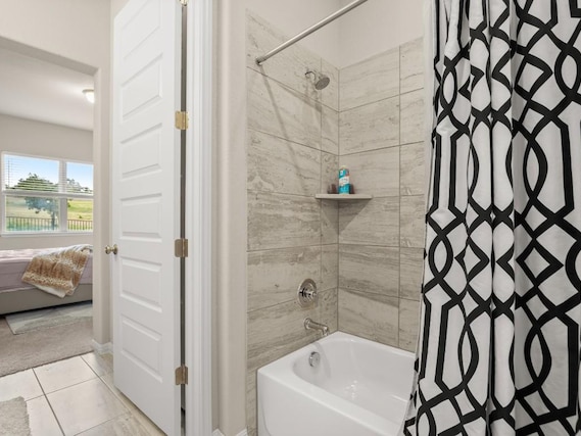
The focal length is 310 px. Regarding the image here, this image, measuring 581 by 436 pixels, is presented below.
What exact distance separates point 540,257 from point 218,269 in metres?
1.25

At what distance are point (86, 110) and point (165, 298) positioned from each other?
4.81 metres

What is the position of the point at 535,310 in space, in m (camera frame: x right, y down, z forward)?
(0.60, 0.23, 0.74)

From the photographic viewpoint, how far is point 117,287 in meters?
2.00

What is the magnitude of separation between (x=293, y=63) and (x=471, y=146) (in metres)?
1.32

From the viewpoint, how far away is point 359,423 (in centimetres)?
115

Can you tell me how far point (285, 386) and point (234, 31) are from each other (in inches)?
67.4

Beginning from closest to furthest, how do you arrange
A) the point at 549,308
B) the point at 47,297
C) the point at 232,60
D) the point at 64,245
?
the point at 549,308
the point at 232,60
the point at 47,297
the point at 64,245

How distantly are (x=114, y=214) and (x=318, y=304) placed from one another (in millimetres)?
1447

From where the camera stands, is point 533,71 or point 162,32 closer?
point 533,71

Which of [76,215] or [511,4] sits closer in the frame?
[511,4]

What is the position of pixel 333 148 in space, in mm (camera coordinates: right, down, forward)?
(294, -475, 2104)

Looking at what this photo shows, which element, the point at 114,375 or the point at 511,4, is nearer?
the point at 511,4

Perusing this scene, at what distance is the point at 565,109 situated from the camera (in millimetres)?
711

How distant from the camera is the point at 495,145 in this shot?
0.74 metres

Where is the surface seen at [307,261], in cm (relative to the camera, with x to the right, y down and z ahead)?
(11, 27, 190)

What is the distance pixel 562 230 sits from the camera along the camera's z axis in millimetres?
709

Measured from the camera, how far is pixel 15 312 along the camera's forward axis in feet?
11.4

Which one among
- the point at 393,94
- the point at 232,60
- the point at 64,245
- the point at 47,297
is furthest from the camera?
the point at 64,245

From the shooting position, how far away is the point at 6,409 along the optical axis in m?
1.81

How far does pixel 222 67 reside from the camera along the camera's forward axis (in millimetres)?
1501

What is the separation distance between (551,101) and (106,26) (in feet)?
10.2

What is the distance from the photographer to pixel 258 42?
1609 millimetres
